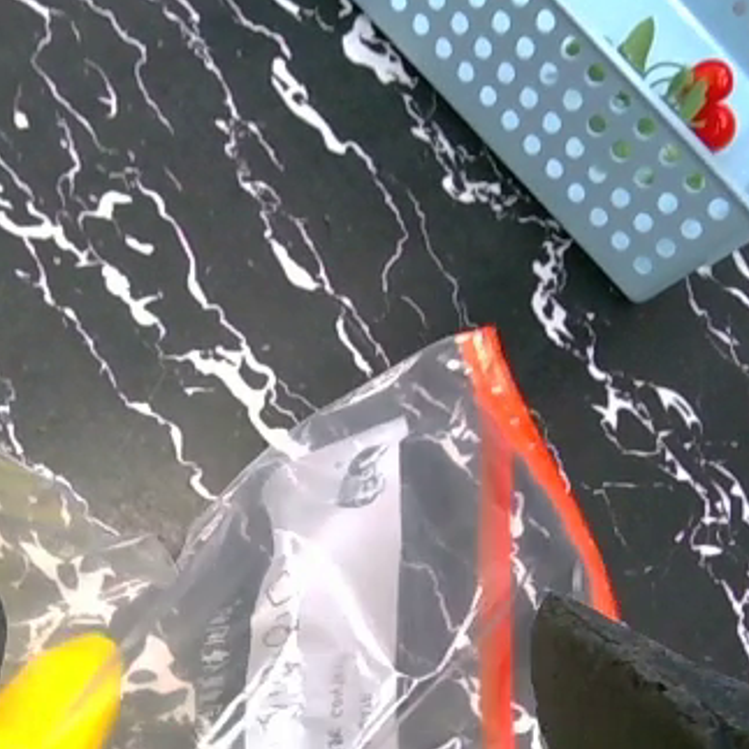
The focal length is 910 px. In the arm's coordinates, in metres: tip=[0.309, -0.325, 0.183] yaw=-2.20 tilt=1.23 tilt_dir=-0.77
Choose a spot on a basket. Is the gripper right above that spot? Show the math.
Basket: at (511, 19)
Going straight down, the gripper lands at: (105, 698)
Error right in the picture ≈ 0.142 m
Error up in the picture ≈ 0.275 m
Picture right, in the arm's axes = (cos(yaw), sin(yaw)) = (cos(-2.20), sin(-2.20)) = (-0.589, -0.808)
Picture up, in the arm's axes = (-sin(yaw), cos(yaw)) = (0.808, -0.589)
Move = error right * picture right + error up * picture up = 0.142 * (-0.589, -0.808) + 0.275 * (0.808, -0.589) = (0.139, -0.277) m
New position = tip + move = (0.309, -0.325) + (0.139, -0.277) = (0.448, -0.602) m
Distance to move = sqrt(0.139^2 + (-0.277)^2) = 0.310 m
Lined up (within 0.02 m)? 0.310 >= 0.02, so no
